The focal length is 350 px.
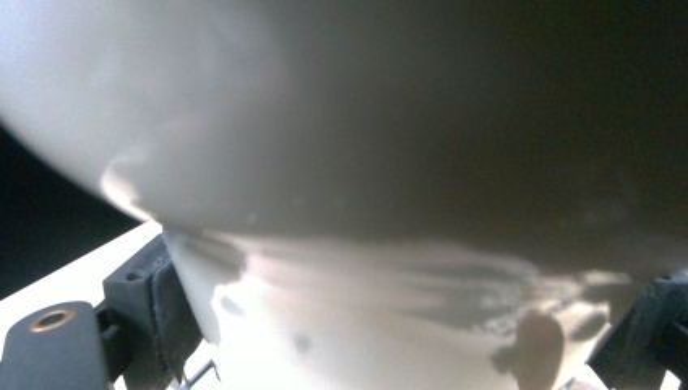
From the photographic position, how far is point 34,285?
401mm

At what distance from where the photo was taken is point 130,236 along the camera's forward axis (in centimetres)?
48.8

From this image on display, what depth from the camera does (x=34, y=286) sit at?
39.9 centimetres

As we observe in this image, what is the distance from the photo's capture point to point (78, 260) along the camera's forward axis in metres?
0.44
